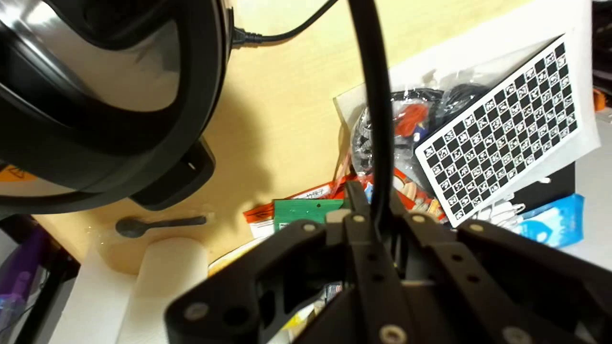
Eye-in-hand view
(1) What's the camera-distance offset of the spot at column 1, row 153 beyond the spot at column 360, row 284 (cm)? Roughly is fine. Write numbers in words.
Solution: Ten centimetres.
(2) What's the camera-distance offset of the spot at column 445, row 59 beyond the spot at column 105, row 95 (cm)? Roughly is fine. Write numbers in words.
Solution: Thirty-two centimetres.
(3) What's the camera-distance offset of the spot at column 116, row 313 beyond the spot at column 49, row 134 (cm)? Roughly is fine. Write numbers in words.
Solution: Thirty-five centimetres.
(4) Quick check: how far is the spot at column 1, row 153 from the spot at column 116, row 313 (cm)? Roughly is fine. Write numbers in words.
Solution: Forty-four centimetres.
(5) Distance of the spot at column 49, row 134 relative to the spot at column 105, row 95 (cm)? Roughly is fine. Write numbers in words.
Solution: Five centimetres.
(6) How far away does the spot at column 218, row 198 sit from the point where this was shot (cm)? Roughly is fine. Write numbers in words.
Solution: Fifty-seven centimetres.
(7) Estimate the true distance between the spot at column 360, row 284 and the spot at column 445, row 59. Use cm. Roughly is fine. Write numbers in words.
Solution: Fifty-four centimetres.
